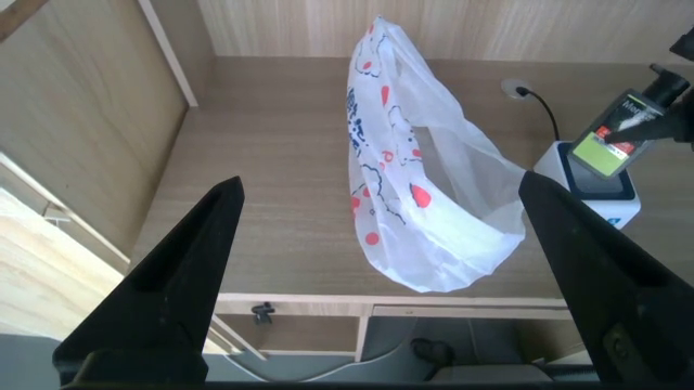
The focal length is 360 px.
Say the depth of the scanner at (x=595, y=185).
About 46.8 cm.

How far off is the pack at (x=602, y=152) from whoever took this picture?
About 44.0 cm.

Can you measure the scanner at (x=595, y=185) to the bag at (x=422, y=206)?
About 26.1 cm.

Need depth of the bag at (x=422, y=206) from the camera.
About 38.8 cm.

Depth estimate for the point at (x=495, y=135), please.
About 59.5 cm.

